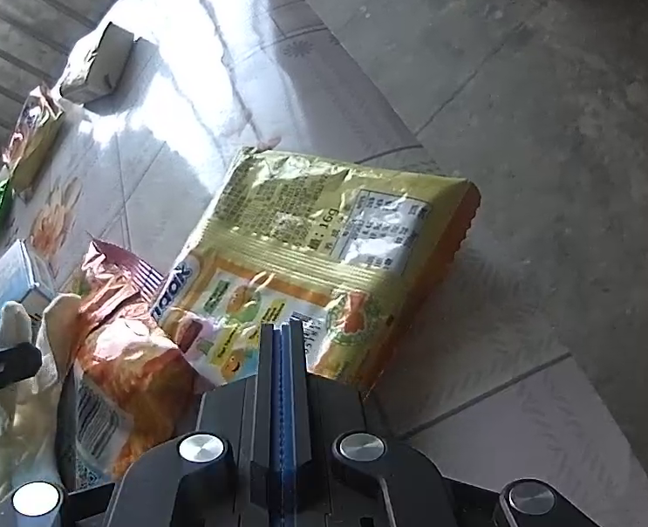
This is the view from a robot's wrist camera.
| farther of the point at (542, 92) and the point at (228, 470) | The point at (542, 92) |
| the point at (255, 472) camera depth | 81 millimetres |
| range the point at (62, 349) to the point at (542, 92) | 655 millimetres |
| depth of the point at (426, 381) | 145 millimetres |
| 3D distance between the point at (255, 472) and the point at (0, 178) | 602 millimetres |
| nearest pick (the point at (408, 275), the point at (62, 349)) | The point at (408, 275) |
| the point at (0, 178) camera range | 540 millimetres |
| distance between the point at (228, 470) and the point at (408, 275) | 78 millimetres |
